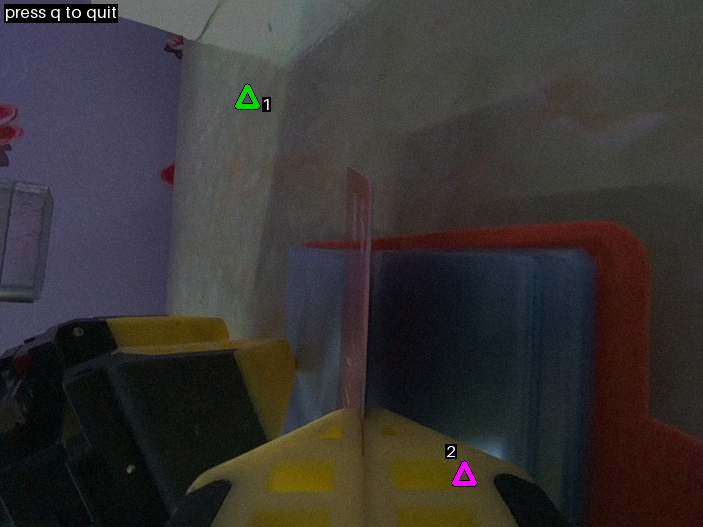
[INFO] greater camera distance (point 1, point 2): Point 1.
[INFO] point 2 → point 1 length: 266 millimeters.
